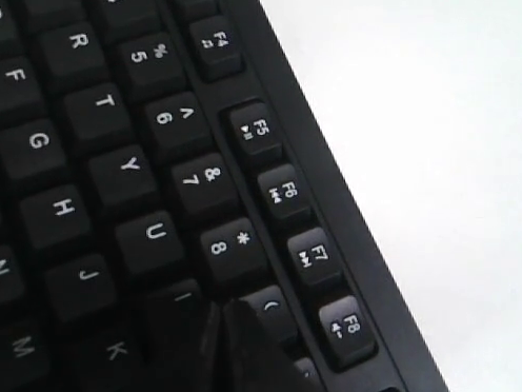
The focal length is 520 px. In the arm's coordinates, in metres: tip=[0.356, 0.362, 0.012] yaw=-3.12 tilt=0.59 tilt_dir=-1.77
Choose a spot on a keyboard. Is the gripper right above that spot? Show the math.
Keyboard: at (101, 157)
Spot straight below the gripper: (217, 366)
Error right in the picture ~ -0.031 m
Error up in the picture ~ 0.051 m
Picture right, in the arm's axes = (cos(yaw), sin(yaw)) = (cos(-3.12), sin(-3.12)) = (-1.000, -0.022)
Picture up, in the arm's axes = (-sin(yaw), cos(yaw)) = (0.022, -1.000)
Move = error right * picture right + error up * picture up = -0.031 * (-1.000, -0.022) + 0.051 * (0.022, -1.000) = (0.032, -0.050) m
Goal = tip + move = (0.356, 0.362) + (0.032, -0.050) = (0.388, 0.312) m
Length of the move = sqrt(0.032**2 + (-0.050)**2) = 0.059 m
Lined up (within 0.02 m)? 0.059 >= 0.02, so no
